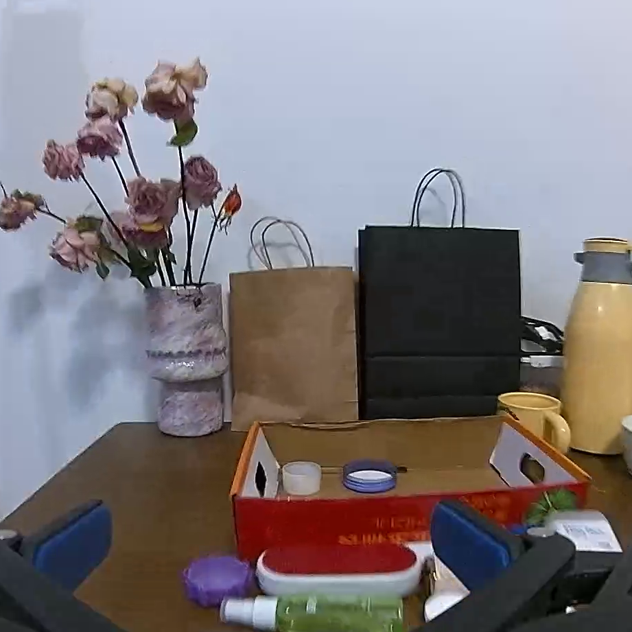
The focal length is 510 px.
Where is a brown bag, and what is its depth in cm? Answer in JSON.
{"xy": [293, 320], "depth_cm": 81.0}
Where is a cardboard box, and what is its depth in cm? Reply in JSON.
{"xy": [490, 463], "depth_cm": 62.4}
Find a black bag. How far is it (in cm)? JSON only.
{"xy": [441, 320], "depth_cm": 74.4}
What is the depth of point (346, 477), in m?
0.597
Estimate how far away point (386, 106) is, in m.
0.785
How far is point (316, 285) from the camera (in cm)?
80.1
